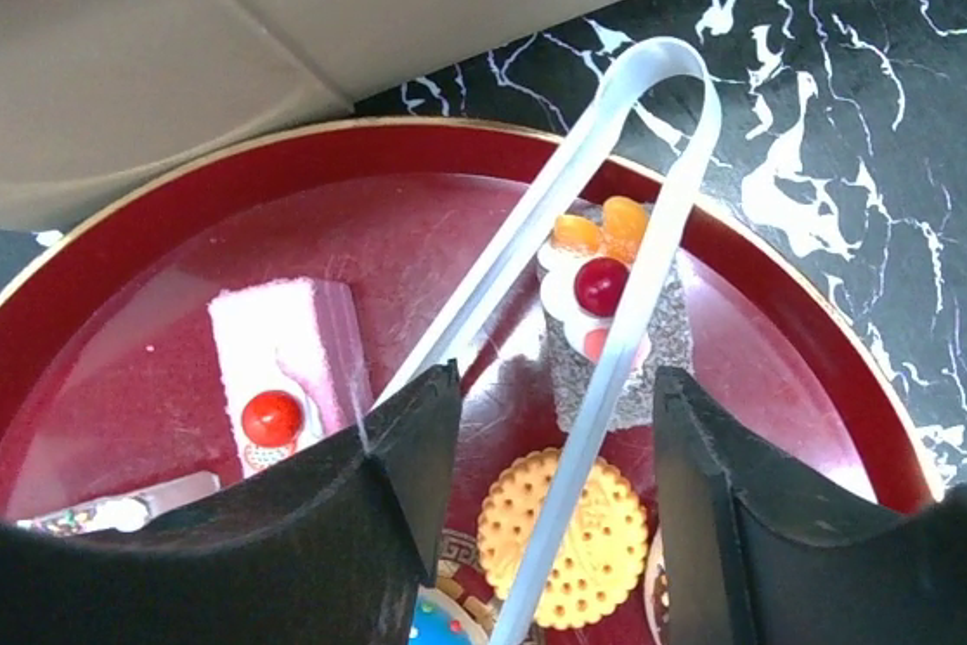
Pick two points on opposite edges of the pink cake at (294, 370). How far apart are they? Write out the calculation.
Physical size ~ 3.7 cm
Edges: (223, 385), (363, 357)
Size in pixels = sqrt((363 - 223)**2 + (385 - 357)**2) = 143 px
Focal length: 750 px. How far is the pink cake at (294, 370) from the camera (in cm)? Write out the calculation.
Depth = focal length * physical size / size in pixels = 750 * 3.7 / 143 = 19.4 cm
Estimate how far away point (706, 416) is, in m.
0.111
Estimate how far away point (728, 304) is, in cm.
22.3
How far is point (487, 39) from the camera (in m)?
0.210
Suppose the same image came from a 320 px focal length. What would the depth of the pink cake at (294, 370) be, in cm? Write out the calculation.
Depth = focal length * physical size / size in pixels = 320 * 3.7 / 143 = 8.3 cm
